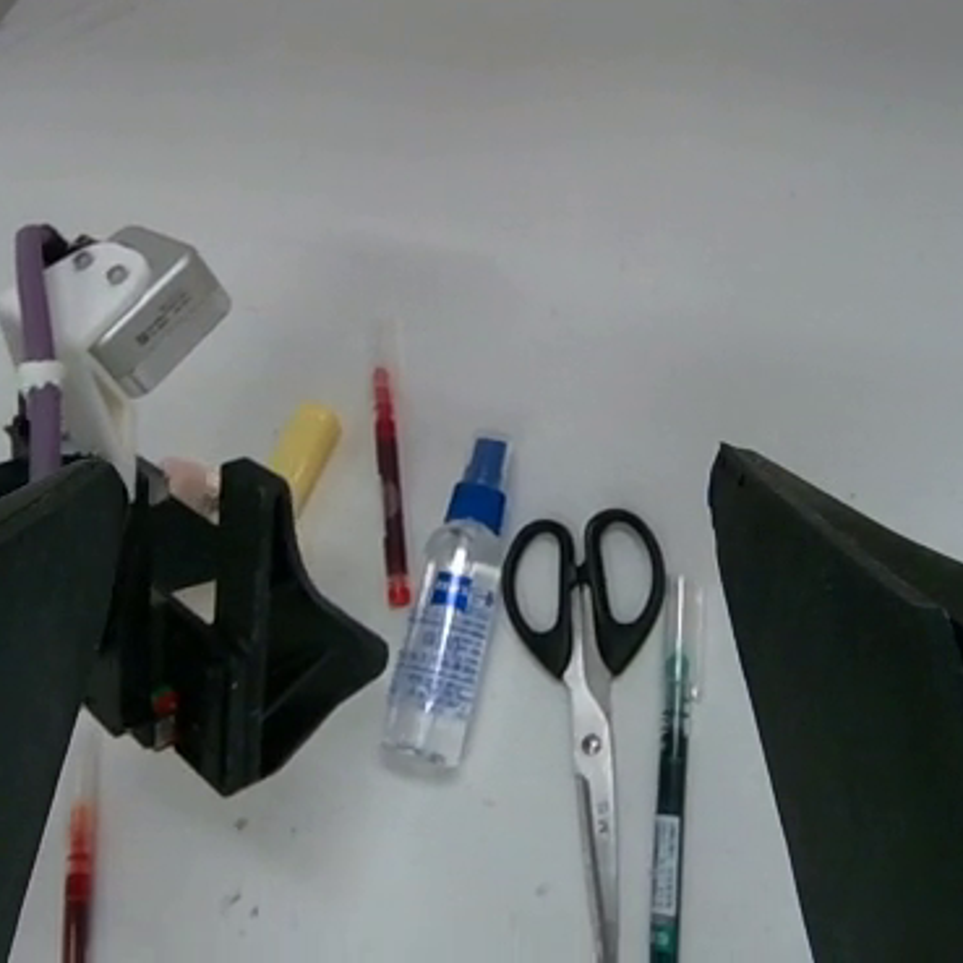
Q1. If the blue-capped bottle at pixel [431, 695] is tapped gently on its left side as the camera sees it, so it shifts a bit, are the scissors and the blue-capped bottle at pixel [431, 695] further apart or closer together afterwards?
A1. closer together

Q2. Suppose something hits the scissors on the side next to the blue-capped bottle at pixel [431, 695]. Does the scissors move left or right in the image?
A2. right

